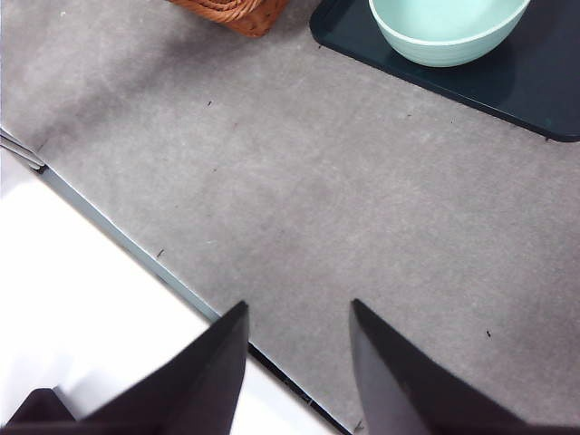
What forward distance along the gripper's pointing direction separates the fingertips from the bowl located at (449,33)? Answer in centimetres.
28.2 centimetres.
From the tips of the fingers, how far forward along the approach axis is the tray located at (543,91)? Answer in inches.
8.8 inches.
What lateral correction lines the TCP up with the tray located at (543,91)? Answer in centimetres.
18.8 centimetres right.
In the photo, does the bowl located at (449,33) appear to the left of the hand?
Nope.
